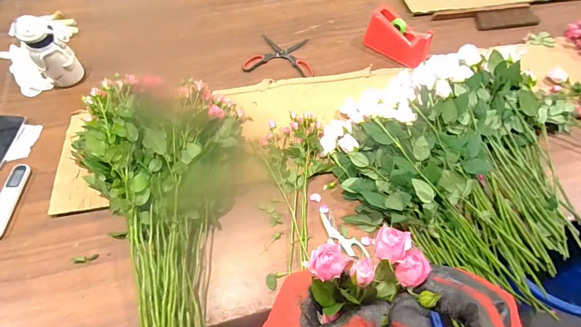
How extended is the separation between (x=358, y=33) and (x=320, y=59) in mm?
203

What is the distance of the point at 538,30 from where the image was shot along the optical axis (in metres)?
1.184

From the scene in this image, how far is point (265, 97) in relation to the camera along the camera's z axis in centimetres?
91.2

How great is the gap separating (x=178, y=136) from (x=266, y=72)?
0.400 meters

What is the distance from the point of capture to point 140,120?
0.676 metres

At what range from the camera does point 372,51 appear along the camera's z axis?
3.466 feet

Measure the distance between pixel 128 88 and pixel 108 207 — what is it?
26.5 cm

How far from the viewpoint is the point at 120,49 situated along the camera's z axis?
1.040 m

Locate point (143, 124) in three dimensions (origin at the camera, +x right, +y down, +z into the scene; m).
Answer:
(-0.310, -0.082, 0.675)

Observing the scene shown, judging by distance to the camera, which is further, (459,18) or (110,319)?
(459,18)

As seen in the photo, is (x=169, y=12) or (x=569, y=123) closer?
(x=569, y=123)

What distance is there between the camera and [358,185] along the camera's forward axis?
2.389 feet

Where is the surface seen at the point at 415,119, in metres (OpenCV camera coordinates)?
(0.296, -0.104, 0.757)

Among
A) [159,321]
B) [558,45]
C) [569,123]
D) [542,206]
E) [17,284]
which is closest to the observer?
[159,321]

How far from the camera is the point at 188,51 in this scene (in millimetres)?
1023

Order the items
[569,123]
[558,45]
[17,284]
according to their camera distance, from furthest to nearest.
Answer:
[558,45] → [569,123] → [17,284]

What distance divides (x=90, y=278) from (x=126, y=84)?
0.410 meters

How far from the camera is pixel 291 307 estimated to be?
24.2 centimetres

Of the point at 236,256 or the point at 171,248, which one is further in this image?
the point at 236,256

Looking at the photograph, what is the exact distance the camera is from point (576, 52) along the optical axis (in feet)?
3.591

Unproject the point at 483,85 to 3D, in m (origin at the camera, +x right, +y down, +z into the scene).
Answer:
(0.536, -0.216, 0.886)

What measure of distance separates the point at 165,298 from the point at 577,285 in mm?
1315

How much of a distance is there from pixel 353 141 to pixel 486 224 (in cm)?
33.7
